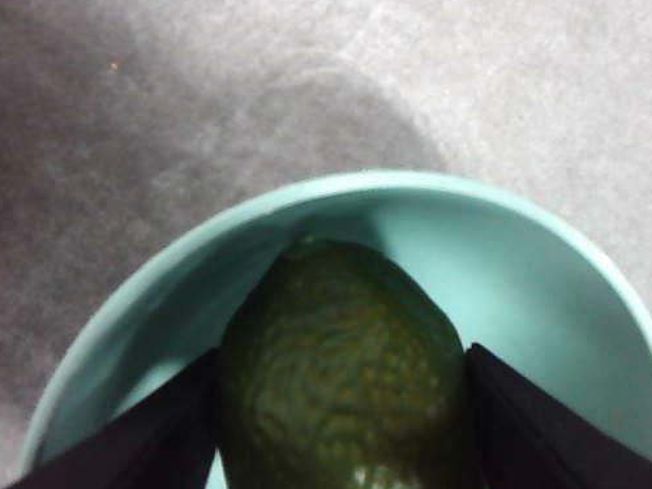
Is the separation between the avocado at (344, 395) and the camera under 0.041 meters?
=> No.
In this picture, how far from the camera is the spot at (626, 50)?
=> 0.164 meters.
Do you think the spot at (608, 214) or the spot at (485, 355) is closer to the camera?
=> The spot at (485, 355) sits closer.
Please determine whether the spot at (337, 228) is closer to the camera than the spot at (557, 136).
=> Yes.
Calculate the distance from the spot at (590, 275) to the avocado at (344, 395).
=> Around 0.054 meters, point to point.
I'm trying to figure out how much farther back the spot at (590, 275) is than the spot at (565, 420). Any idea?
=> Roughly 0.021 meters farther from the camera.
